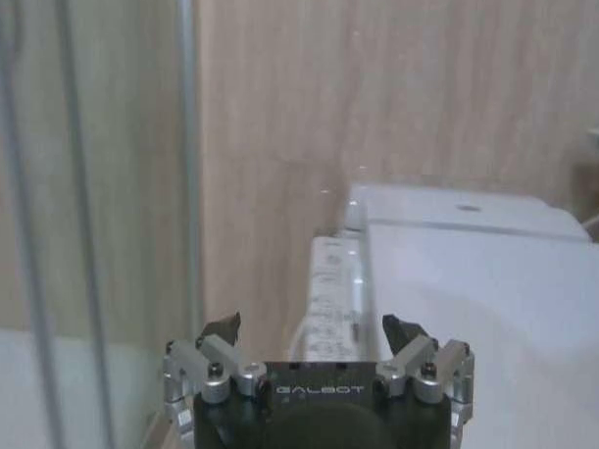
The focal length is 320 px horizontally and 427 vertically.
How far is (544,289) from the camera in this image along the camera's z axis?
452 millimetres

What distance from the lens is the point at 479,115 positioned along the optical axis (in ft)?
2.538

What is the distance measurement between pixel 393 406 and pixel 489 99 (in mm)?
817

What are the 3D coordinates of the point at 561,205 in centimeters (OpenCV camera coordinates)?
(66.9, -3.7, 80.6)

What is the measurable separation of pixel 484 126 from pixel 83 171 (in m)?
0.845

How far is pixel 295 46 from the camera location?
76.9 cm

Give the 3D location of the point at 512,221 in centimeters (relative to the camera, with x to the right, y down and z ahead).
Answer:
(37.5, -0.4, 55.6)

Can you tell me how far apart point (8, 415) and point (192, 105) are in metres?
0.564

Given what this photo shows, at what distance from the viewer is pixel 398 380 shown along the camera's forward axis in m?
0.128

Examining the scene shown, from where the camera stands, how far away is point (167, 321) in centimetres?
84.1

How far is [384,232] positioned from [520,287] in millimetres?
199

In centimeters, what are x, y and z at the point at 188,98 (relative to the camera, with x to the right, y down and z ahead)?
(-27.3, -23.3, 78.8)

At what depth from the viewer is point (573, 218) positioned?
0.575m

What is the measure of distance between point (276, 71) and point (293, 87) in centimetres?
5.0

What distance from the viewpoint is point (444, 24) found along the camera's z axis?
2.412 ft

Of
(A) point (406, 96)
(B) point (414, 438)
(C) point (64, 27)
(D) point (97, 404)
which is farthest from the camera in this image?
(A) point (406, 96)

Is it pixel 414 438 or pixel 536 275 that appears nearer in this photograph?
pixel 414 438

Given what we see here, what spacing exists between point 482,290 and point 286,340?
57.5 centimetres

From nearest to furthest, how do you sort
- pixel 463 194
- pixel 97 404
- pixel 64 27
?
1. pixel 64 27
2. pixel 97 404
3. pixel 463 194

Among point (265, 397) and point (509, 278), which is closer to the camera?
point (265, 397)

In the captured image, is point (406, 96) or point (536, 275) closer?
point (536, 275)

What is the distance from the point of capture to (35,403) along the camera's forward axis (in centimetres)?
45.7

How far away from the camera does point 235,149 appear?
32.53 inches
